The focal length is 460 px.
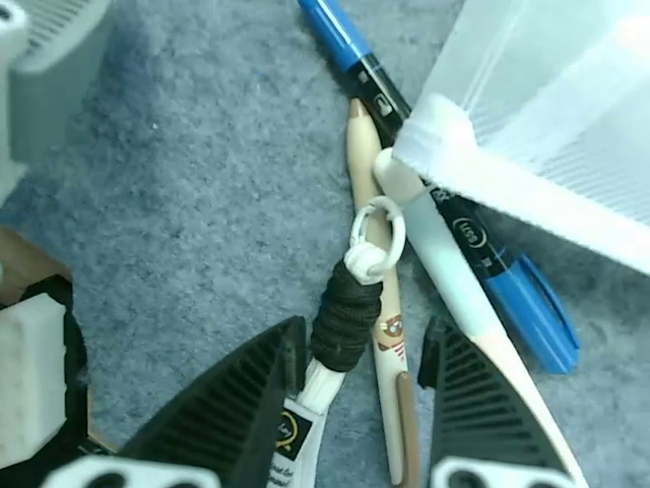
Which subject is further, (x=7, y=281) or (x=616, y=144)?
(x=7, y=281)

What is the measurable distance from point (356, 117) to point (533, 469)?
4.04 inches

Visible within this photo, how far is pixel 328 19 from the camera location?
5.28 inches

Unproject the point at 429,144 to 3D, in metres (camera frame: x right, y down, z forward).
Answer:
(0.023, -0.025, 0.113)

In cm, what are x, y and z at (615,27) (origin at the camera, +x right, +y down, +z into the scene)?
(8.0, -6.2, 13.1)

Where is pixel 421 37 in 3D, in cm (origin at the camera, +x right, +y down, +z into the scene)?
(2.5, -6.2, 13.8)

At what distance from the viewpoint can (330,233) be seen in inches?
6.05

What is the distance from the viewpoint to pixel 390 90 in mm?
135

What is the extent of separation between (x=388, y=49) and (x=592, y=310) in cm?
10.7

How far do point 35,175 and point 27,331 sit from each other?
5.3cm

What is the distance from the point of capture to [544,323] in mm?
142

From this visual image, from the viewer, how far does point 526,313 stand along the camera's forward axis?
142mm

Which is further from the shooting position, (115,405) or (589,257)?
(115,405)

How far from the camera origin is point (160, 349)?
0.169 meters

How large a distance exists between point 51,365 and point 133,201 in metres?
0.064

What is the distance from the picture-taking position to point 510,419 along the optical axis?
3.47 inches

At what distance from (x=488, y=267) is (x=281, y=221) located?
0.068 m

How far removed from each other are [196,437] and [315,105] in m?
0.102

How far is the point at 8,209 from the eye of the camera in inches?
6.36

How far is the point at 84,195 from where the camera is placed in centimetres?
15.8
